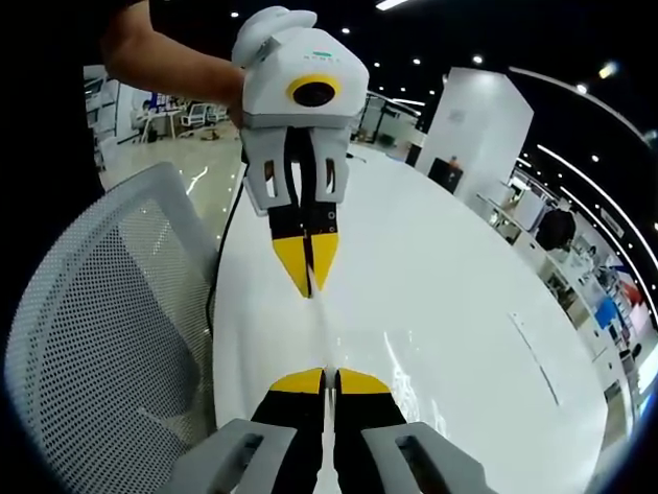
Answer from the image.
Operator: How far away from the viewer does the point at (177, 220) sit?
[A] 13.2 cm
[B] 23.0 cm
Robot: [B]
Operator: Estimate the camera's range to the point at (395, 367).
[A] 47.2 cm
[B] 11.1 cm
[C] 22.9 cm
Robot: [C]
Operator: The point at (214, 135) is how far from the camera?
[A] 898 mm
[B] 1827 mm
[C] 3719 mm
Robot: [C]
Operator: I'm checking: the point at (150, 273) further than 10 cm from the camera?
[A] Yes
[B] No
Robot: [A]
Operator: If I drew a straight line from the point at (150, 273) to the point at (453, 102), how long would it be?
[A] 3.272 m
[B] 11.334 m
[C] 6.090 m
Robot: [A]
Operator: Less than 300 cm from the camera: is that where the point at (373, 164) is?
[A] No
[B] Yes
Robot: [B]
